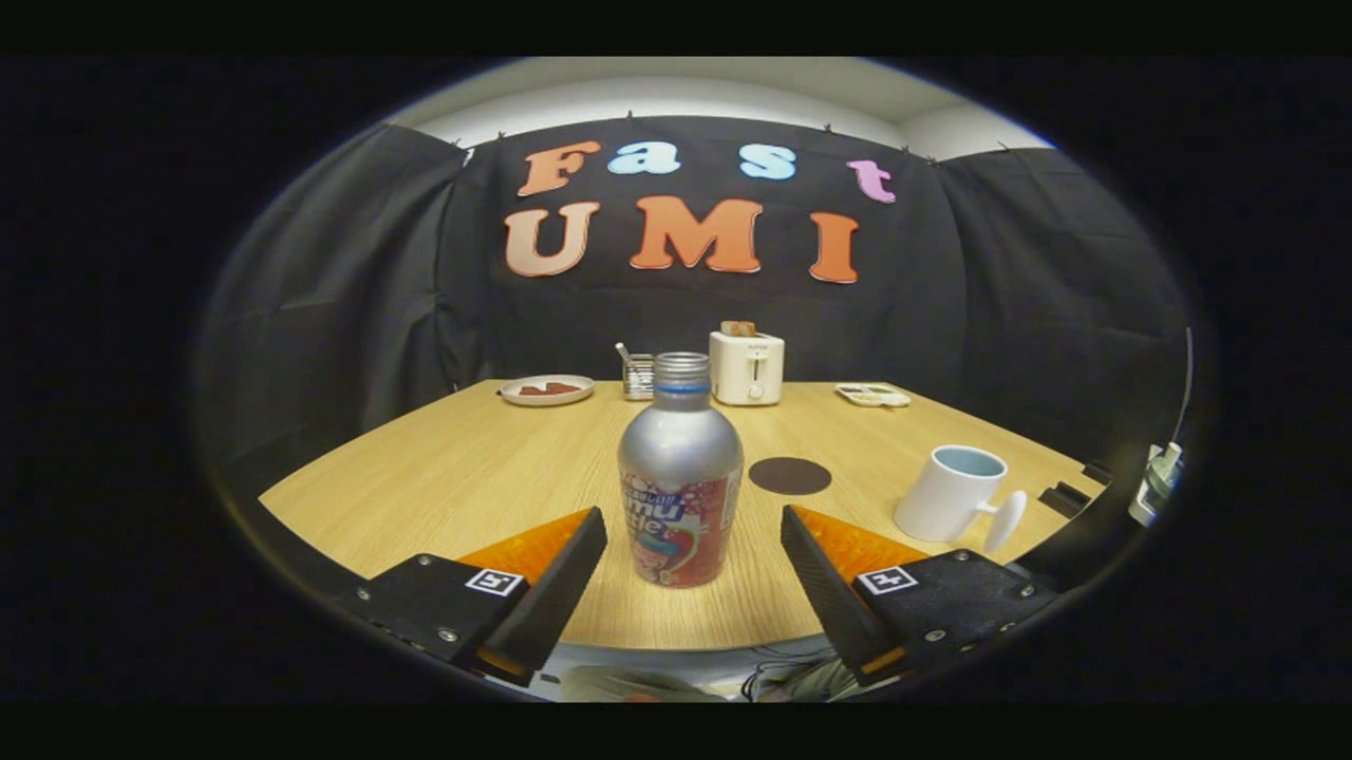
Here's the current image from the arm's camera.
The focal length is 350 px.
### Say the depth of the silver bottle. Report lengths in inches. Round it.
~6 inches

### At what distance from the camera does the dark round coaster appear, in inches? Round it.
~14 inches

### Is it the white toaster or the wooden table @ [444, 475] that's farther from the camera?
the white toaster

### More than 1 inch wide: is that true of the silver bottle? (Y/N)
Y

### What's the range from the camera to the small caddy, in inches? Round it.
~26 inches

